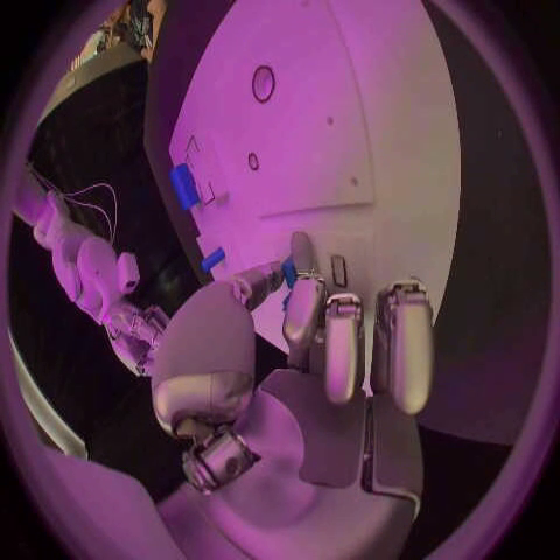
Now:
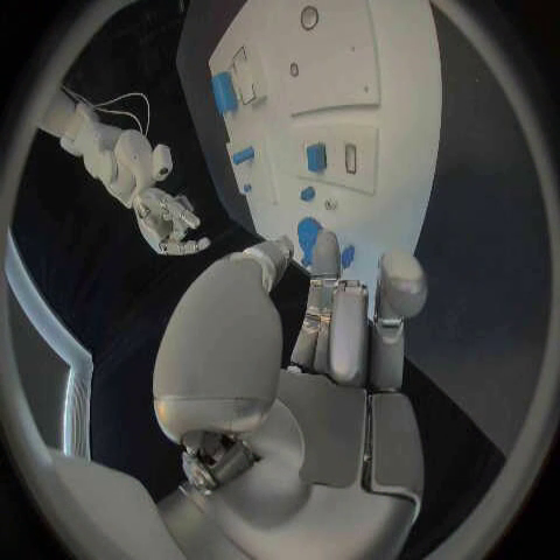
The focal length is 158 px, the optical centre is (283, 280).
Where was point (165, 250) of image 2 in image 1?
[143, 372]
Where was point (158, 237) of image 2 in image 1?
[133, 359]
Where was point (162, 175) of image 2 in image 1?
[130, 288]
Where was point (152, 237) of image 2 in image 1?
[127, 358]
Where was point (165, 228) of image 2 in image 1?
[140, 347]
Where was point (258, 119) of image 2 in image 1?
[224, 219]
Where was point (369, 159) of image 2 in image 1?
[363, 270]
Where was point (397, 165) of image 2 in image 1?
[399, 273]
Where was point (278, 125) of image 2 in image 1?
[246, 228]
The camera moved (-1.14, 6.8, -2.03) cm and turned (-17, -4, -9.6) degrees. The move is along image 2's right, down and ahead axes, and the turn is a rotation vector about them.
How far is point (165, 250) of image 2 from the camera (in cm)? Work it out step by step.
Same point in image 1: (143, 372)
Lens distortion: too large to triangulate
Estimated depth ≈ 26.7 cm
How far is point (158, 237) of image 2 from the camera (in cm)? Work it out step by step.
Same point in image 1: (133, 359)
Lens distortion: too large to triangulate
Estimated depth ≈ 24.7 cm
